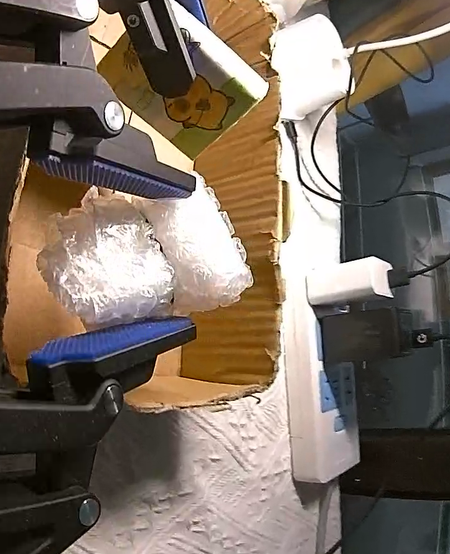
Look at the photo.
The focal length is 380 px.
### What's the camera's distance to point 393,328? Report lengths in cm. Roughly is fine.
25

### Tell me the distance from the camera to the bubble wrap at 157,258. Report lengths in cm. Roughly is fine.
12

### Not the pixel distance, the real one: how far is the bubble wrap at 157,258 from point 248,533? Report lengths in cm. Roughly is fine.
22

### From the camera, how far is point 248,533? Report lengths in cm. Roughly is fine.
23

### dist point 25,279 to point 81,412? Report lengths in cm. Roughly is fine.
12

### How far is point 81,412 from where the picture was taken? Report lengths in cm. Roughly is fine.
7

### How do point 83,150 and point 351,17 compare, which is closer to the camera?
point 83,150

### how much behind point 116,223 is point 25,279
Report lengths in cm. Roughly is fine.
5

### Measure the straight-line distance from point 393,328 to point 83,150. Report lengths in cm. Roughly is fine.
24

